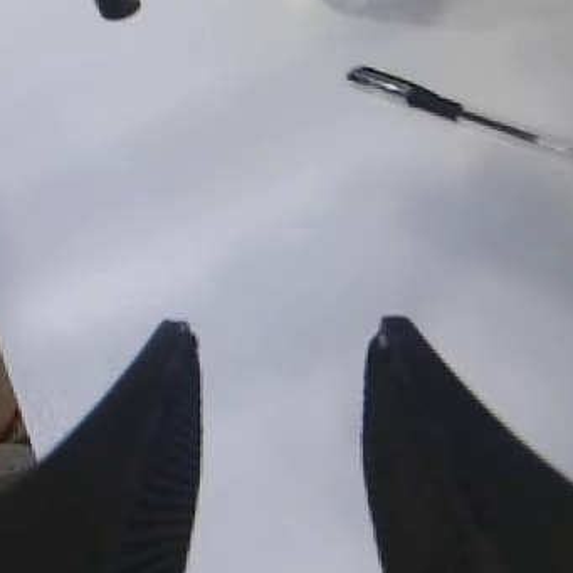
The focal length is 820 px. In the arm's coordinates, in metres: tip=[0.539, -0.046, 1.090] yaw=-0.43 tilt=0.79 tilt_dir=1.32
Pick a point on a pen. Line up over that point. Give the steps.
Pen: pixel (389, 84)
Going straight down, the gripper lands at: (375, 431)
Gap right in the image ≈ 0.017 m
Gap up in the image ≈ 0.190 m
Image right, in the arm's axes = (cos(yaw), sin(yaw)) = (cos(-0.43), sin(-0.43)) = (0.909, -0.417)
Image up, in the arm's axes = (-sin(yaw), cos(yaw)) = (0.417, 0.909)
Move = gap right * image right + gap up * image up = 0.017 * (0.909, -0.417) + 0.190 * (0.417, 0.909) = (0.095, 0.166) m
Goal = tip + move = (0.539, -0.046) + (0.095, 0.166) = (0.634, 0.120) m
Length of the move = sqrt(0.095^2 + 0.166^2) = 0.191 m
Already lined up (within 0.02 m)? 0.191 >= 0.02, so no
